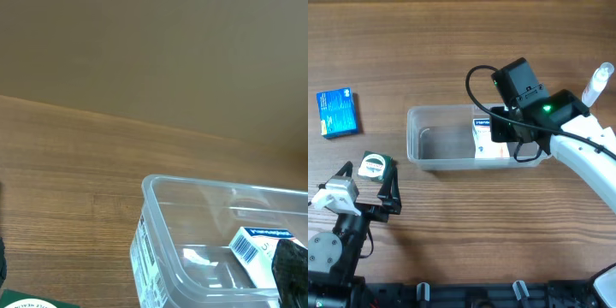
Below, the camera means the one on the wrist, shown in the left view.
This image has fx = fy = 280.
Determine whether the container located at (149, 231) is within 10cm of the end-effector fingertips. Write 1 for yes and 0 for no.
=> 0
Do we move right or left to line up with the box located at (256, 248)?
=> From what I can see, right.
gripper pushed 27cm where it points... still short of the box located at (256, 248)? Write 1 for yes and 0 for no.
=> 0
